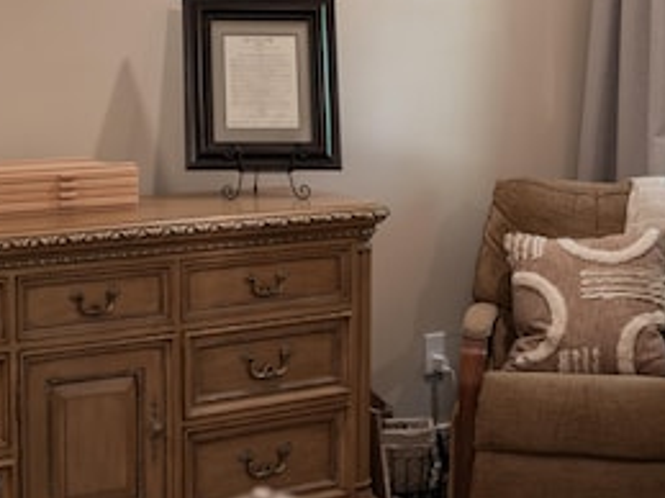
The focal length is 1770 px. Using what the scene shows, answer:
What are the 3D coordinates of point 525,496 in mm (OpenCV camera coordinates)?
(469, 604, 4332)

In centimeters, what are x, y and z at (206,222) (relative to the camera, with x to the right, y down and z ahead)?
(-29, -6, 404)

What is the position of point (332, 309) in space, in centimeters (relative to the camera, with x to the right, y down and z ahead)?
(0, 15, 433)

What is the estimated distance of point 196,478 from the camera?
4134 millimetres

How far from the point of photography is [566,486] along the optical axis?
4307mm

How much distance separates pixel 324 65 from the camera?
4532 millimetres

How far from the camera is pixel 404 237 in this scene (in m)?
5.09

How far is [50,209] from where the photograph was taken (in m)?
4.04

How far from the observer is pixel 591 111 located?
535 centimetres

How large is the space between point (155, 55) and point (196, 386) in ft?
3.03

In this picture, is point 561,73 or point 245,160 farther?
point 561,73

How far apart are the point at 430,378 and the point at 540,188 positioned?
2.29ft

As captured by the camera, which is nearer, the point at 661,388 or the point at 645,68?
the point at 661,388

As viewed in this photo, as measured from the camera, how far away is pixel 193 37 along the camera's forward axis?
4419mm

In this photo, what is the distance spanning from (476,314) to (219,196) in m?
0.72

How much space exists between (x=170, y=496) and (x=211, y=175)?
3.16ft

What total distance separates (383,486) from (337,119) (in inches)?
37.4

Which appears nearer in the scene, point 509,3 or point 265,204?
point 265,204

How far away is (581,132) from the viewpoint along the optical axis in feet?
17.8

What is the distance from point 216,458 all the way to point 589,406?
0.90 metres

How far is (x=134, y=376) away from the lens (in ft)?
13.1
